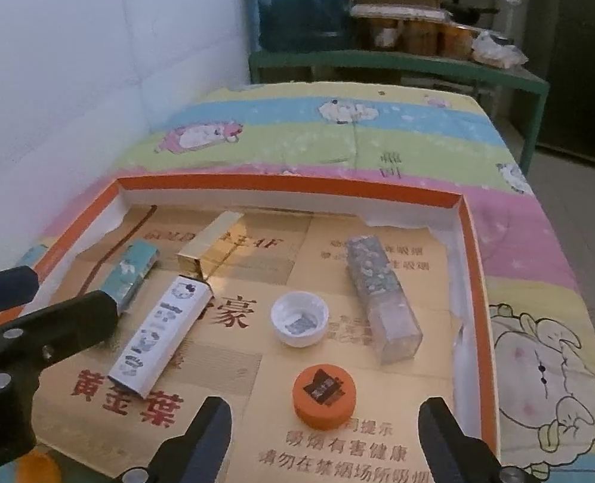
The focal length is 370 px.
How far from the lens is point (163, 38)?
53.1 cm

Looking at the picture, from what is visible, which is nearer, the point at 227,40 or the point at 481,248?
the point at 481,248

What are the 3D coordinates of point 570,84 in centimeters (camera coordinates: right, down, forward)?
(133.7, -88.6, 138.2)

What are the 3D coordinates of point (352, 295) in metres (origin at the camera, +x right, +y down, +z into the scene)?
(0.033, 0.032, 0.216)

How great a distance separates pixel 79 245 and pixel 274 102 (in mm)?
386

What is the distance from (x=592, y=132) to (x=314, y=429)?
2195mm

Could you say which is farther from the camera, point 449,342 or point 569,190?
point 569,190

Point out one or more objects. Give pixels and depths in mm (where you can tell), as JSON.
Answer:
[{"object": "white cap", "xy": [300, 318], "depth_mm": 194}, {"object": "orange lid", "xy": [39, 472], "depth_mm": 129}, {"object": "white Hello Kitty lighter", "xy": [162, 335], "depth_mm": 187}, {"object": "orange-rimmed shallow cardboard tray", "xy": [475, 281], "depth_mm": 188}, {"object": "orange cap", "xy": [324, 389], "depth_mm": 157}, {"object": "clear patterned case", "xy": [382, 296]}]

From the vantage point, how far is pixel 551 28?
1.258 meters

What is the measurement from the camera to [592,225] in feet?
3.733

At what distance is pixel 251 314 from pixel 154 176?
0.559ft

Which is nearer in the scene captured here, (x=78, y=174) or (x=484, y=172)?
(x=484, y=172)

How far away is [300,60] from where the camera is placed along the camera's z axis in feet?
2.964

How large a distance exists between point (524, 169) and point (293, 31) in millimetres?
766

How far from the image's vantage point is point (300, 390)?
15.7 centimetres

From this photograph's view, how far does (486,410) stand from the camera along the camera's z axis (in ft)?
0.422

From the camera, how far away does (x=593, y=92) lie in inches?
53.22

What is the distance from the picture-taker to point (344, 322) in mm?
200
